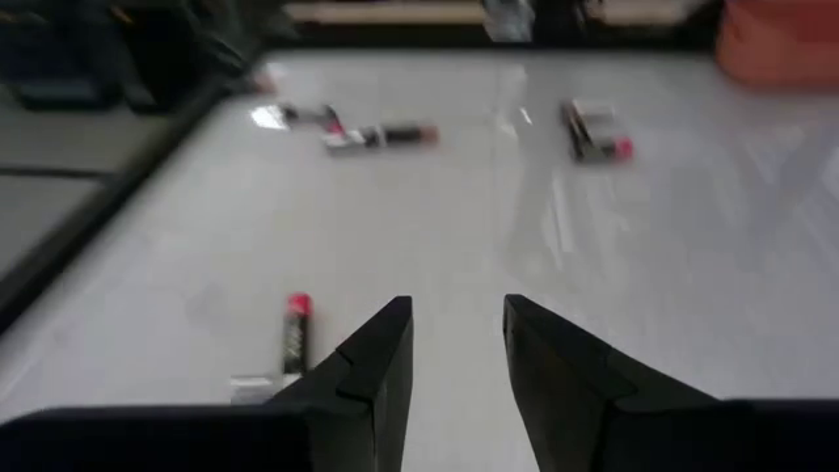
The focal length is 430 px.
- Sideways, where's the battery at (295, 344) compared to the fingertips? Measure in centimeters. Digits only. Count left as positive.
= 8.0
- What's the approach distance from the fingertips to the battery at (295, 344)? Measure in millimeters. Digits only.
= 101
